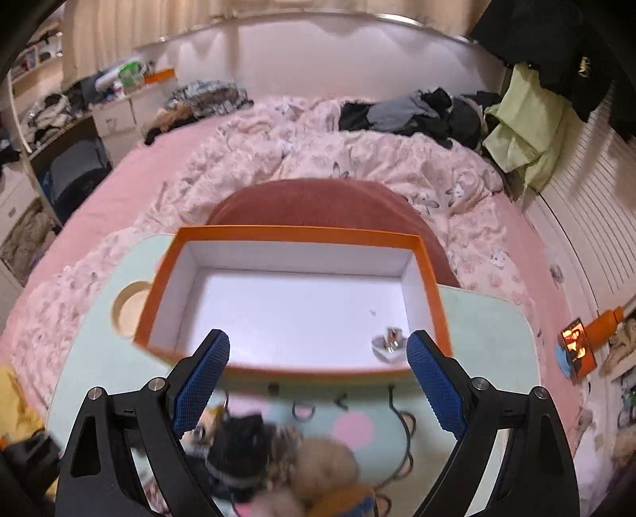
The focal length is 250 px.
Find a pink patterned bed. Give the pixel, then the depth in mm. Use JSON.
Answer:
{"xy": [358, 167], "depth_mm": 546}

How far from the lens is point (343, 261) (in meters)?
0.242

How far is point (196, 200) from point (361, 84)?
1030mm

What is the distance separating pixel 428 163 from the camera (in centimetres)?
50.5

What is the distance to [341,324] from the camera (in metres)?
0.232

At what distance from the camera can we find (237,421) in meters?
0.140

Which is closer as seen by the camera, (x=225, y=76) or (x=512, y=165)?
(x=512, y=165)

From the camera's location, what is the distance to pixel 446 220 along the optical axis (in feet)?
1.690

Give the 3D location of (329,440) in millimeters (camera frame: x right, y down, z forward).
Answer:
(9, 127, 147)

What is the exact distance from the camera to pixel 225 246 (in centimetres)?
23.6

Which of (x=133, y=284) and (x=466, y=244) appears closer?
(x=133, y=284)

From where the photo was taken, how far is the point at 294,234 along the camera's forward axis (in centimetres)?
22.1

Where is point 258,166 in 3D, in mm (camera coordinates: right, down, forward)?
(-147, -253, 570)

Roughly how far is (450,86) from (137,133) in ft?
5.325

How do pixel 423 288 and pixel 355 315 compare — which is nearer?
pixel 423 288

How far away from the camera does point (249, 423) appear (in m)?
0.140

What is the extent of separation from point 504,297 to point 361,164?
0.438 meters

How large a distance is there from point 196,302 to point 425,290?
22.6 centimetres
